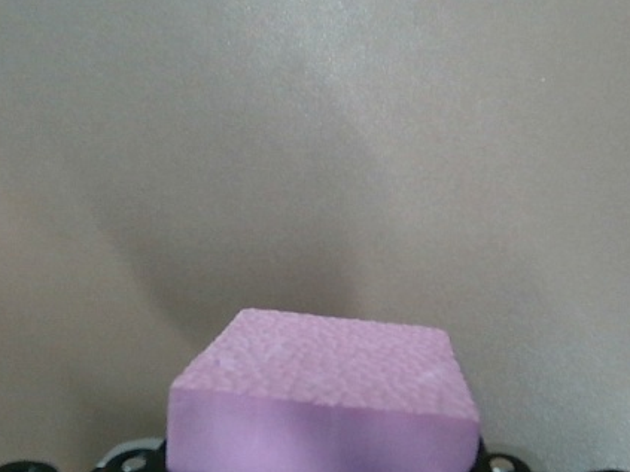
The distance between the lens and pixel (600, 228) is 8.4 inches.
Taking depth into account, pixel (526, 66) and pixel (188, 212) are 5.6 inches apart.
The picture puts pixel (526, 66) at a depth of 8.3 inches.
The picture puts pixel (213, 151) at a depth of 8.9 inches.
